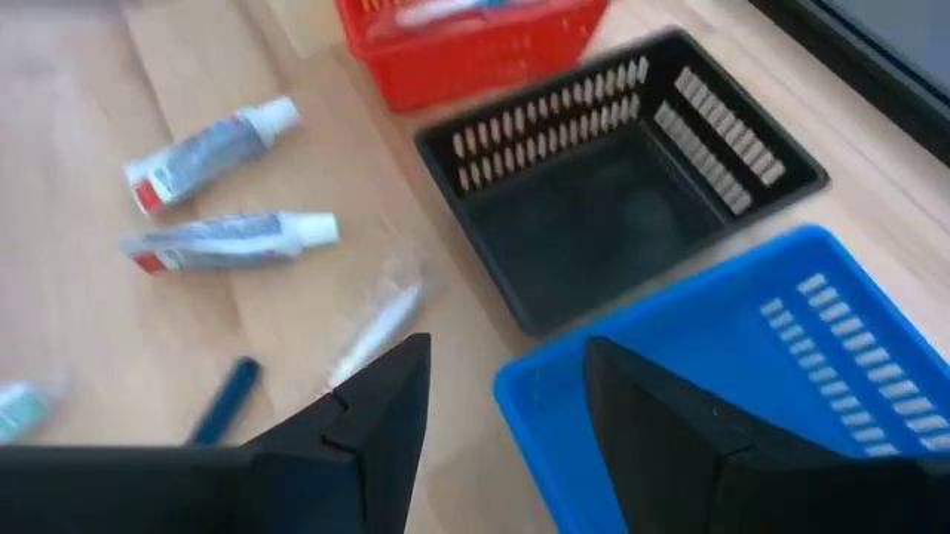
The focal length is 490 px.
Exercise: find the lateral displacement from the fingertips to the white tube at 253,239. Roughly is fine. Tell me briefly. Maybe 119 mm left.
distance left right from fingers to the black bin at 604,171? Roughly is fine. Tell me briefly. Roughly 64 mm right for the black bin at 604,171.
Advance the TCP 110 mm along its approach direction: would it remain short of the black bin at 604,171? yes
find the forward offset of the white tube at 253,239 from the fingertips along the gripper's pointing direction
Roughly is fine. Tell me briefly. 133 mm along the approach axis.
